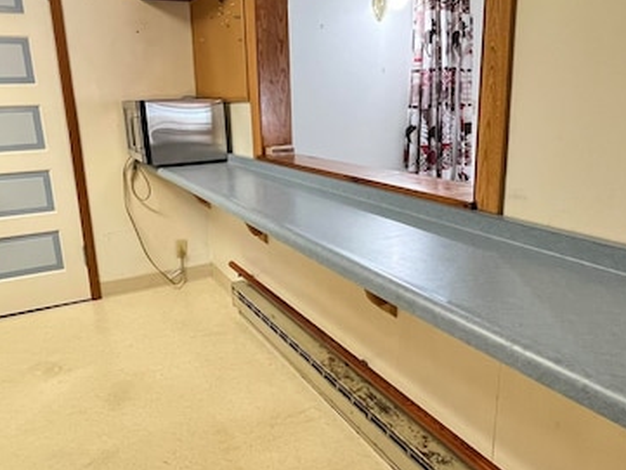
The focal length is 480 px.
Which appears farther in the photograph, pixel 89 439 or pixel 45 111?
pixel 45 111

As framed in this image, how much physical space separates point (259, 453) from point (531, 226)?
3.84 feet

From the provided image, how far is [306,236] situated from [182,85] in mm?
2124

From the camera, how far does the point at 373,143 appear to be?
12.3ft

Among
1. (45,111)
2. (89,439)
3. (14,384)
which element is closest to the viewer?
(89,439)

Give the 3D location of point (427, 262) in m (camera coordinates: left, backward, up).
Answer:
(-0.24, -1.00, -0.06)

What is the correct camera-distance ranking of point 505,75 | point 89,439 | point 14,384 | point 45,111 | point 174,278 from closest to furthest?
point 505,75 → point 89,439 → point 14,384 → point 45,111 → point 174,278

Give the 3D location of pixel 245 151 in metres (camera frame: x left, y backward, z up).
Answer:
(0.36, -2.54, 0.44)

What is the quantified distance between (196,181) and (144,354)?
891 millimetres

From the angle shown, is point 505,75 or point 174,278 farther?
point 174,278

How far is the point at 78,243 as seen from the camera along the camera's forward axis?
9.55 ft

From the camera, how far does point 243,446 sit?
1691 millimetres

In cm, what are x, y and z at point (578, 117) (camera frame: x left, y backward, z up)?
(-52, -94, 23)

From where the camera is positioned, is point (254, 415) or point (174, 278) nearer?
point (254, 415)

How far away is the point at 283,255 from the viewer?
2321mm

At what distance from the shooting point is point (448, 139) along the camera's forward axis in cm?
394

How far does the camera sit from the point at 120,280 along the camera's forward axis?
10.1 feet

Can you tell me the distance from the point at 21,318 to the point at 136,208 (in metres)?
0.89

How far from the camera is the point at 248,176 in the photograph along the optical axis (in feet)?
7.24

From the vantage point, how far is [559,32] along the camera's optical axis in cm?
95

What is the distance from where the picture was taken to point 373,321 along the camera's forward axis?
173 cm

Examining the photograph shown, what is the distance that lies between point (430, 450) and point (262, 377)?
2.90ft

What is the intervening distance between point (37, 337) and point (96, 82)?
4.70ft
